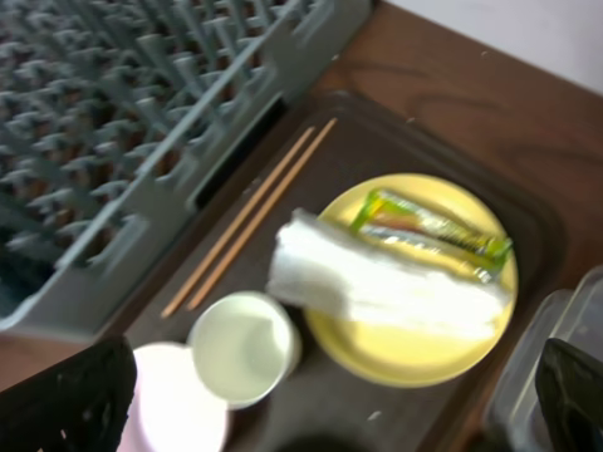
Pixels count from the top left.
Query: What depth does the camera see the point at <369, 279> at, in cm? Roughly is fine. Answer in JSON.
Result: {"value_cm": 36}
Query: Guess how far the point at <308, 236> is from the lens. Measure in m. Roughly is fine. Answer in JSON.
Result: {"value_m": 0.36}
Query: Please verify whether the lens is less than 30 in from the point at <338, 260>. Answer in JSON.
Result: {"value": true}
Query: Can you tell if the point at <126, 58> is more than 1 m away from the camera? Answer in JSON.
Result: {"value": false}
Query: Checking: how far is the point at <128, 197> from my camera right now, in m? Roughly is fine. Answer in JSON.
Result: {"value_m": 0.34}
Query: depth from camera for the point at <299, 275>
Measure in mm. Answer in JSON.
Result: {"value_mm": 356}
